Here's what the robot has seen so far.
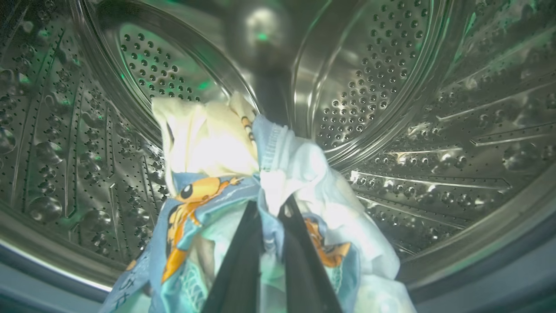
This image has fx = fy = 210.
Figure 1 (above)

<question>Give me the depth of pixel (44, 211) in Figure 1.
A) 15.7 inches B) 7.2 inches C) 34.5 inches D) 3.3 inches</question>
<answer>B)</answer>
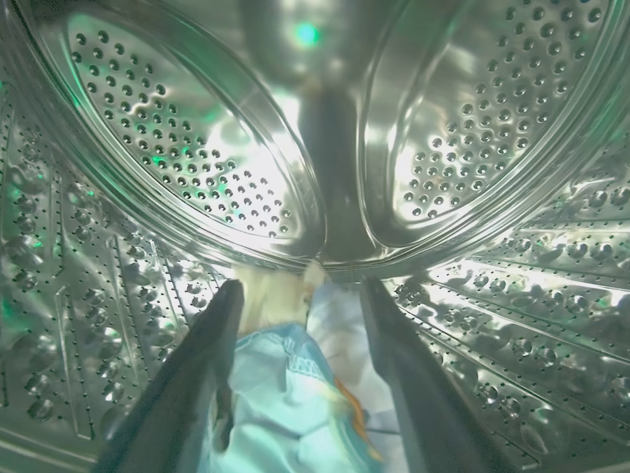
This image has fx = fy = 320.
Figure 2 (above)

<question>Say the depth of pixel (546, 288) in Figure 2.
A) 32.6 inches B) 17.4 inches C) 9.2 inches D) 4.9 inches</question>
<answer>C)</answer>
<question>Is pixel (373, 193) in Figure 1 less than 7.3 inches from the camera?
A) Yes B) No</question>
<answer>B)</answer>
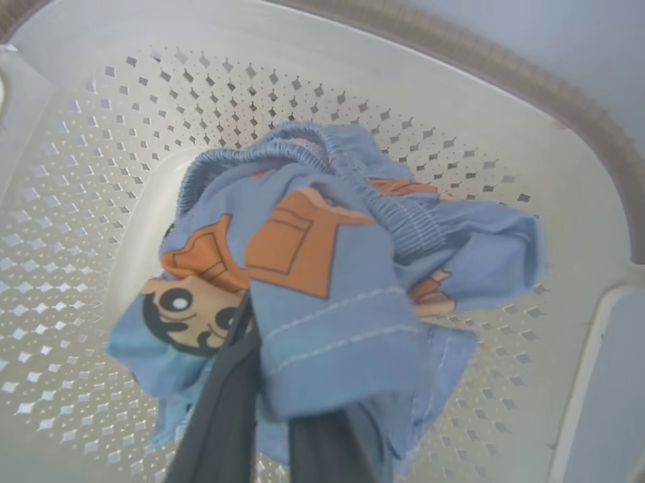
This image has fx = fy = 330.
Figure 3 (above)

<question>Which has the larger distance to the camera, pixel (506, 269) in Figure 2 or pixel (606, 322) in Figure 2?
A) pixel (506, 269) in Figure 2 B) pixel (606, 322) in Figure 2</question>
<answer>A)</answer>
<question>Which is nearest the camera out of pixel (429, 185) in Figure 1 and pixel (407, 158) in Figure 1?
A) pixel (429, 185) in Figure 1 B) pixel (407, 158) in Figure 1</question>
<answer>A)</answer>
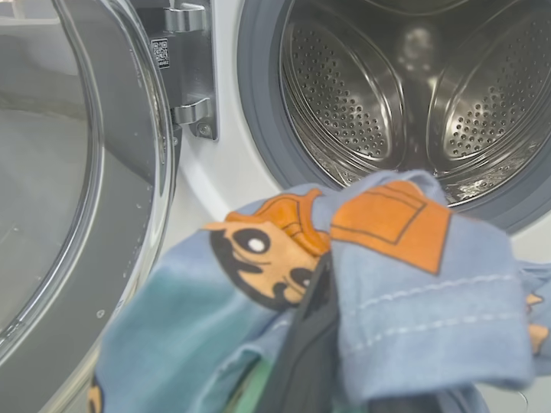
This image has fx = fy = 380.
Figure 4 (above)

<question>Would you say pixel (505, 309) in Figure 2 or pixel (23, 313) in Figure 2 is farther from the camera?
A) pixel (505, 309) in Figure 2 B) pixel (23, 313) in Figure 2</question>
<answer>A)</answer>
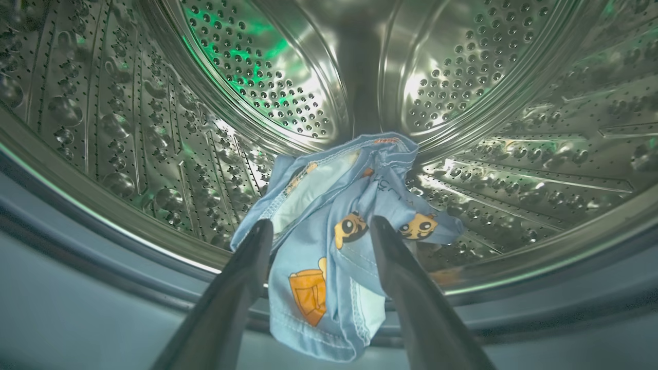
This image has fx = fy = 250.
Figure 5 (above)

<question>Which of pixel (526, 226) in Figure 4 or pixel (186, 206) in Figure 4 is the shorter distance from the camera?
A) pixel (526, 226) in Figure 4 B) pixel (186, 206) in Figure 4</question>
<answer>A)</answer>
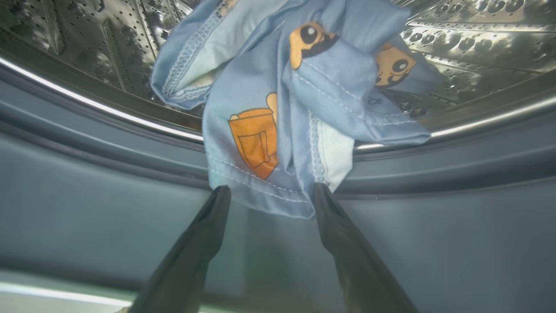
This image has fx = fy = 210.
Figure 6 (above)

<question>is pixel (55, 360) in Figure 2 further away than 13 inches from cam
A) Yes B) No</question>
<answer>B)</answer>
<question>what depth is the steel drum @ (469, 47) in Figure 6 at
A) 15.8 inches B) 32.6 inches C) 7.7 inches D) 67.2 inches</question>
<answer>C)</answer>
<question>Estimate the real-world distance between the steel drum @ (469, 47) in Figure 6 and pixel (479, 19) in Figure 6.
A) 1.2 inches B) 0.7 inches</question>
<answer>A)</answer>
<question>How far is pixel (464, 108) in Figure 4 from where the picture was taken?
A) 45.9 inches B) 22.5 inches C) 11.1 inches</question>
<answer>B)</answer>
